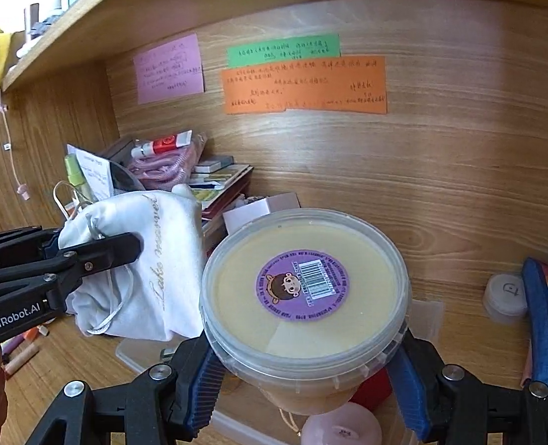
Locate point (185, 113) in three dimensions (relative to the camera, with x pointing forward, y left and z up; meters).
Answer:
(0.426, 0.133, 0.161)

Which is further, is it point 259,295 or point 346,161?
point 346,161

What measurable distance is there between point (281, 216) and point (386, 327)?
0.056 metres

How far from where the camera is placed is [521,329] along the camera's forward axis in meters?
0.253

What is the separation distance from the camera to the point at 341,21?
265 millimetres

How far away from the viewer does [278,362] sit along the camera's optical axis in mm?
73

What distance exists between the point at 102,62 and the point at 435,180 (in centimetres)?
55.9

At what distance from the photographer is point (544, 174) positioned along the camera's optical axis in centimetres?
22.9

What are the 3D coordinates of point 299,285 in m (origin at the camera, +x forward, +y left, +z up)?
(0.090, -0.007, -0.019)

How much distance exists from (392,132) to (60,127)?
1.625 ft

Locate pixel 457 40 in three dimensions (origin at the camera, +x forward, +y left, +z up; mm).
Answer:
(219, -171, 180)

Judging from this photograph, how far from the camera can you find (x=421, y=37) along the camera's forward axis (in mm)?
237

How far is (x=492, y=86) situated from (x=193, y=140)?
1.175 feet

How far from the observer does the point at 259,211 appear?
1.157 feet

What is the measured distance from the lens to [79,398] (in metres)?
0.059

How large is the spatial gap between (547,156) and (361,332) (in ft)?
1.025

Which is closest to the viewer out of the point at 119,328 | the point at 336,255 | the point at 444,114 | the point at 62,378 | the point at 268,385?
the point at 268,385

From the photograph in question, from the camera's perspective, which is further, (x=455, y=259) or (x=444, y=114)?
(x=455, y=259)

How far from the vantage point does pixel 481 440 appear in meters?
0.041

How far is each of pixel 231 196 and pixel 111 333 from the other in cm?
25.0

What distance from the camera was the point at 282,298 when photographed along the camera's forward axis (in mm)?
87

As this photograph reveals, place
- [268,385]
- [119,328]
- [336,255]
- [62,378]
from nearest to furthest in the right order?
[268,385], [336,255], [119,328], [62,378]

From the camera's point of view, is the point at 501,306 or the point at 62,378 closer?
the point at 501,306
